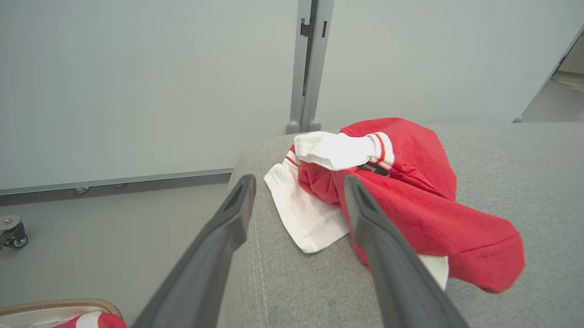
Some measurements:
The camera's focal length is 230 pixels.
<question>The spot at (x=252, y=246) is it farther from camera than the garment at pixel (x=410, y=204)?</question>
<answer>Yes.</answer>
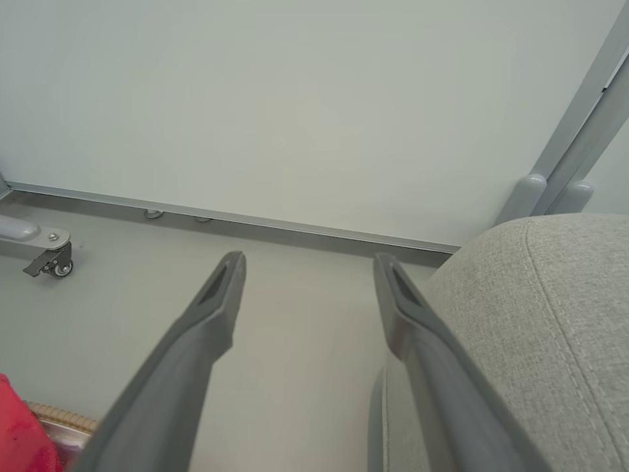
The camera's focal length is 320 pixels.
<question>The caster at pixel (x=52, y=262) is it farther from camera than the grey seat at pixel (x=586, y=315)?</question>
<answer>Yes.</answer>
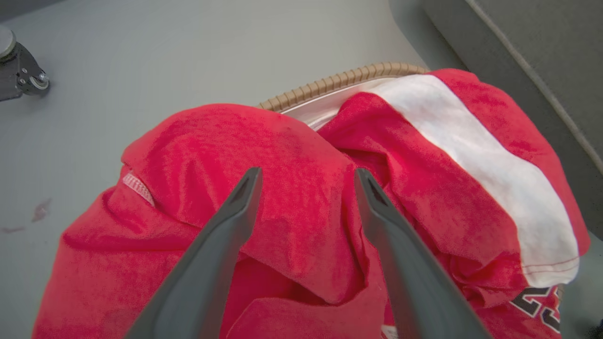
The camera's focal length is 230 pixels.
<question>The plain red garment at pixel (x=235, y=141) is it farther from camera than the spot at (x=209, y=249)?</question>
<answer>Yes.</answer>
